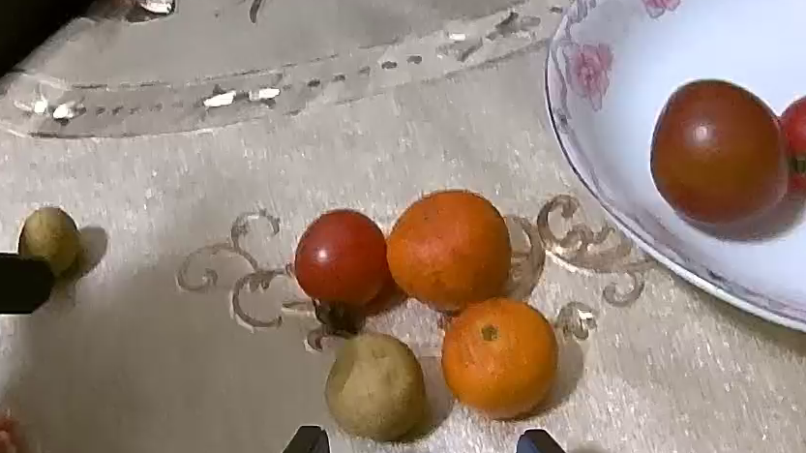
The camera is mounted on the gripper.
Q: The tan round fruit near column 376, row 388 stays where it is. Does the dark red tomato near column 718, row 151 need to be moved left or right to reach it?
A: left
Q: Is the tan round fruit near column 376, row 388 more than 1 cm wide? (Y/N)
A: Y
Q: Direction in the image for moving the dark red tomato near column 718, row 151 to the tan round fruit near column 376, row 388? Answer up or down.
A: down
